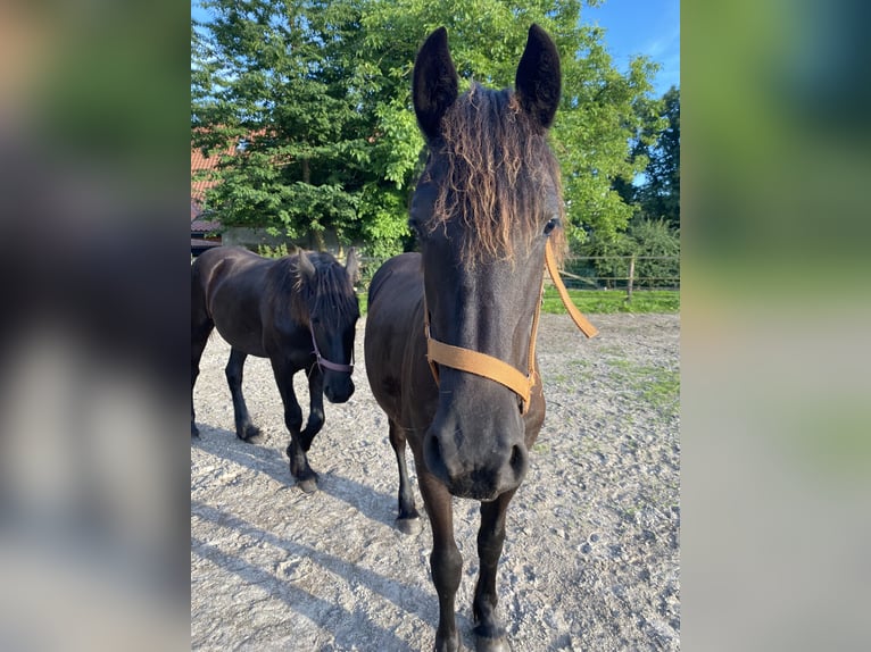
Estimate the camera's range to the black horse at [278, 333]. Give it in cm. 291.4 cm.
